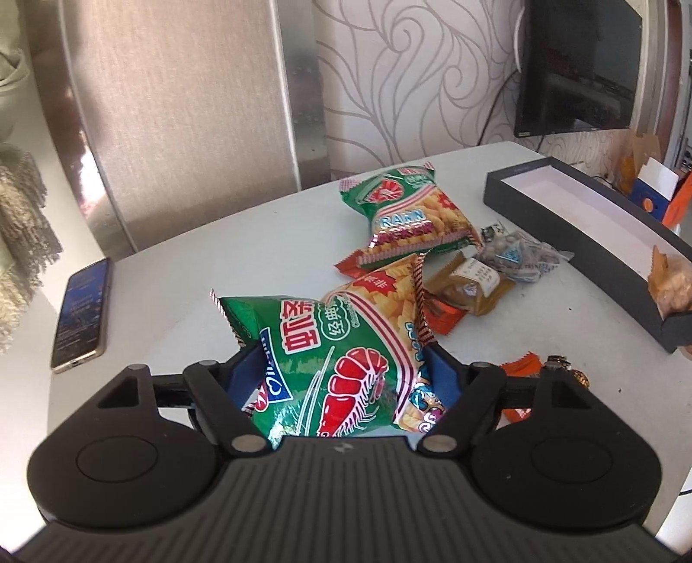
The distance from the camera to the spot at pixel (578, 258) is 27.1 cm.
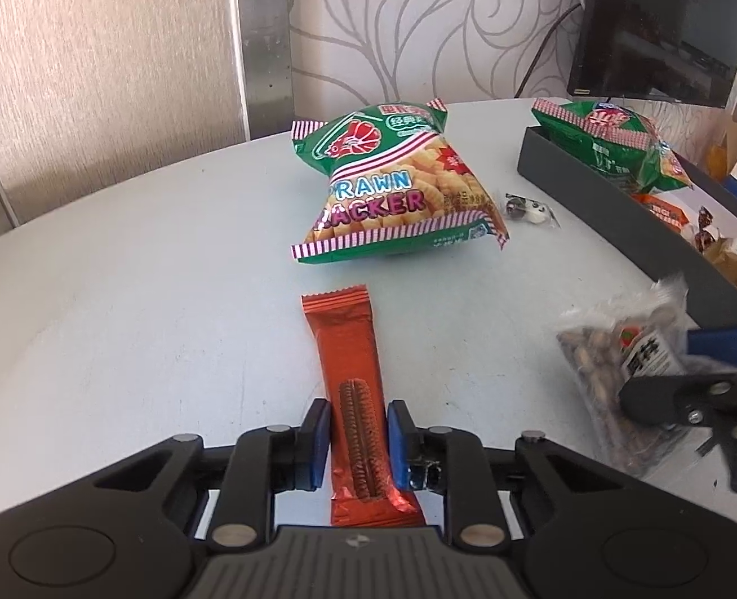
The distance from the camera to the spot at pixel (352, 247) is 20.6 cm.
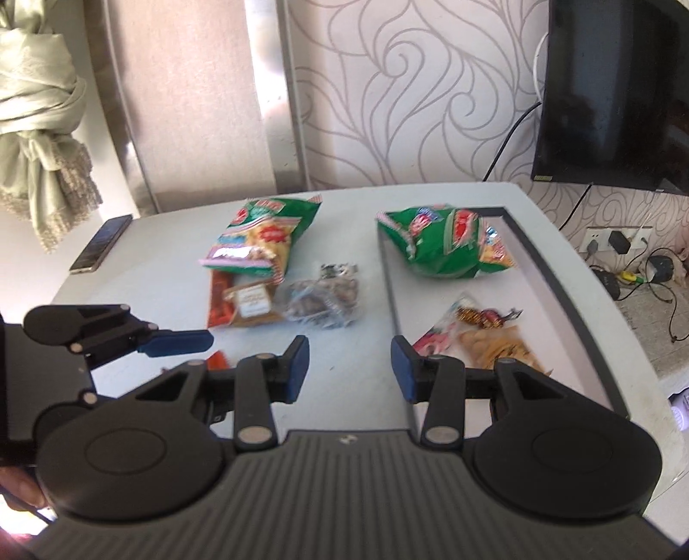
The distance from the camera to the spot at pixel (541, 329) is 27.5 cm.
